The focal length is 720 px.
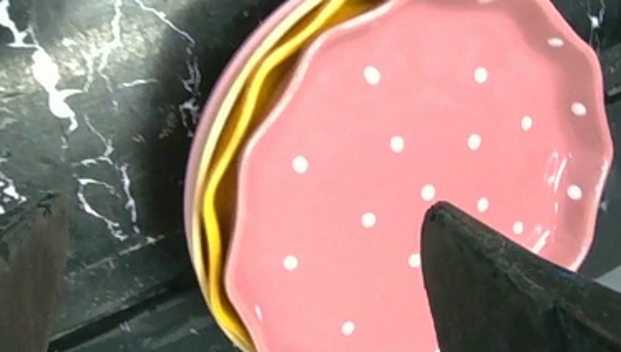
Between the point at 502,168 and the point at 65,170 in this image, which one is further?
the point at 502,168

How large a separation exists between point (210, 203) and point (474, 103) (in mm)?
128

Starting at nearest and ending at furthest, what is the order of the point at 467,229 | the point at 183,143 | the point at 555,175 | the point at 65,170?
the point at 467,229 < the point at 65,170 < the point at 183,143 < the point at 555,175

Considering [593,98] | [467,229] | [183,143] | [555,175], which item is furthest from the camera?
[555,175]

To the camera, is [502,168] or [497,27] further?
[502,168]

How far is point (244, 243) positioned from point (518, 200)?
14.4 centimetres

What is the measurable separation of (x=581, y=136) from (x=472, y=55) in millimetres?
80

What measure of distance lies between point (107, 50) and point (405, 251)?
0.517 ft

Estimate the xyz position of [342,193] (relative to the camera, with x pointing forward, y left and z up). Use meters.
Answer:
(0.303, -0.013, -0.007)

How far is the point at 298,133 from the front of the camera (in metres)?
0.280

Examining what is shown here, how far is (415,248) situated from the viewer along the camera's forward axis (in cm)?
33.2

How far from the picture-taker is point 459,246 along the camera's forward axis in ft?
0.420

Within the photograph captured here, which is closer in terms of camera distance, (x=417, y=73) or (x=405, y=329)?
(x=417, y=73)

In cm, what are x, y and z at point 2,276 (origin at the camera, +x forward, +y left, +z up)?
(11.0, 4.8, -1.6)

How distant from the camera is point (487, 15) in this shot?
0.302 metres

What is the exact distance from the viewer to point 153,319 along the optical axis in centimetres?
34.0

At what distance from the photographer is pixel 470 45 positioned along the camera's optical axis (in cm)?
30.5

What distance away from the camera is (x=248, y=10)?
0.306 m

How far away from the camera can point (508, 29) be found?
0.309 metres

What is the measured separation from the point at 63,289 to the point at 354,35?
0.545ft

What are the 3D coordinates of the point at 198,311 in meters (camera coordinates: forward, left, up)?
(0.352, 0.055, -0.066)

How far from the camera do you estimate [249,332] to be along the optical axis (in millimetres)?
288

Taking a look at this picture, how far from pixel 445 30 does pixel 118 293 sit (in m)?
0.185
